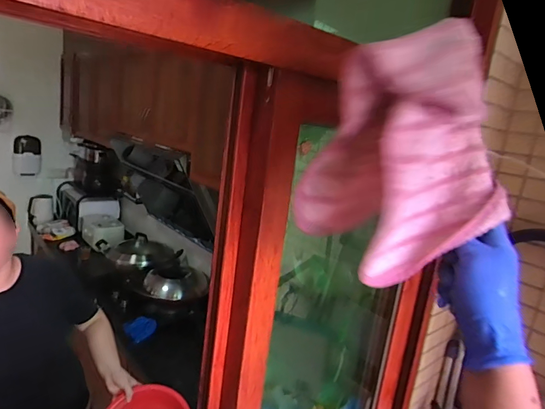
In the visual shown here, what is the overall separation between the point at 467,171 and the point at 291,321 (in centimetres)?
103.7

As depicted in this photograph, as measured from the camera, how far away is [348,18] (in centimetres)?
115.4

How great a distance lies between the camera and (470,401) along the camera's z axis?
1.108ft

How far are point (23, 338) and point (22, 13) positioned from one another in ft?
4.317

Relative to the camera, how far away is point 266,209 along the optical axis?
19.57 inches

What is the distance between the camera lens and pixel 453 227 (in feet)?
1.241

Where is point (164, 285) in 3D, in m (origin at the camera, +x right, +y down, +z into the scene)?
(-0.595, 0.449, 2.153)

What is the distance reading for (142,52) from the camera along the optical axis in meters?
2.075

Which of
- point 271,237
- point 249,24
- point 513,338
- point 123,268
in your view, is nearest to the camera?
point 513,338

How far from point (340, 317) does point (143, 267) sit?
62.16 inches

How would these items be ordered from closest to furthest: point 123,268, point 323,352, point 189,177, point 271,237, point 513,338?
point 513,338, point 271,237, point 323,352, point 189,177, point 123,268

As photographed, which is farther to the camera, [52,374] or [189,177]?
[189,177]

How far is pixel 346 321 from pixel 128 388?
73.7 centimetres

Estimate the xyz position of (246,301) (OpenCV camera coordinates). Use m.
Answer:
(-0.036, 0.133, 0.534)

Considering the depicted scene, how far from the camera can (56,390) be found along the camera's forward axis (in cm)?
136.4

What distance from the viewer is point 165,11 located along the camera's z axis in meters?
0.344

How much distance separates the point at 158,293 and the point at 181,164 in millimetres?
760

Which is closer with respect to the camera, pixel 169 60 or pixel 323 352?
pixel 323 352

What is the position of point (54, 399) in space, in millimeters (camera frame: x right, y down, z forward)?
(-759, 679, 1354)

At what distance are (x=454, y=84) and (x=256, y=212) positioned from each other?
0.983 feet

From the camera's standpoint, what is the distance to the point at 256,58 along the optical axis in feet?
1.402

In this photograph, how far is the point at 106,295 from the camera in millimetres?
2345

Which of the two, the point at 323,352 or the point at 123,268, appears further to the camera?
the point at 123,268
